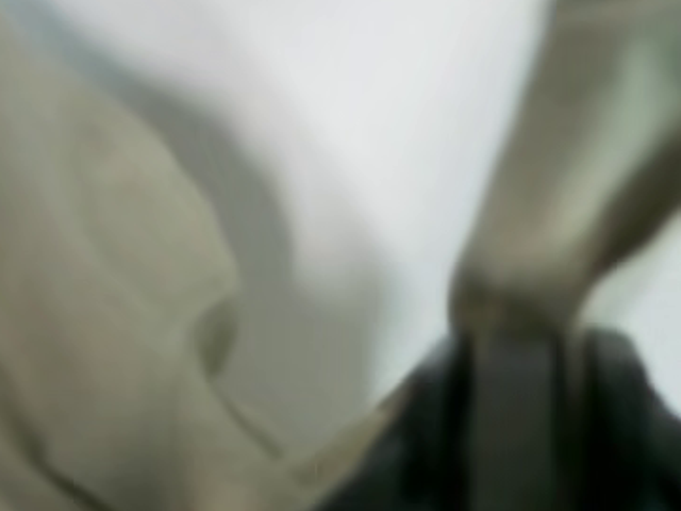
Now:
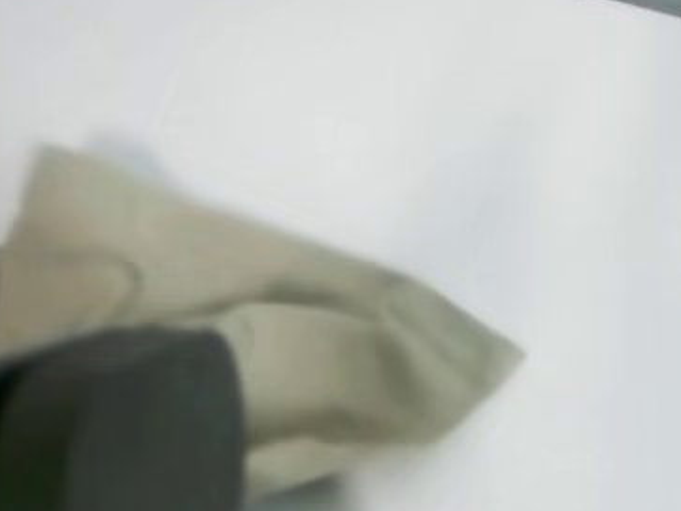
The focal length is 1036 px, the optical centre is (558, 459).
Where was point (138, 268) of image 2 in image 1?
out of view
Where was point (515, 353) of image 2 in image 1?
out of view
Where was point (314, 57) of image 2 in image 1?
out of view
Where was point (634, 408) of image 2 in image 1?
out of view
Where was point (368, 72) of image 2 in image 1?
out of view
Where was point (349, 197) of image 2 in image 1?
out of view
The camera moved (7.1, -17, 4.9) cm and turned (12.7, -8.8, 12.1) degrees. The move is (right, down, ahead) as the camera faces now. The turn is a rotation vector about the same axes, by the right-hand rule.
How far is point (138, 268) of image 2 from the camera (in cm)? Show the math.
Match in image 1: out of view, so can't triangulate
Depth by eye ≈ 29.3 cm
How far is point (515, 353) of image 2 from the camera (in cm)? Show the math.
Match in image 1: out of view, so can't triangulate
Depth by eye ≈ 28.5 cm
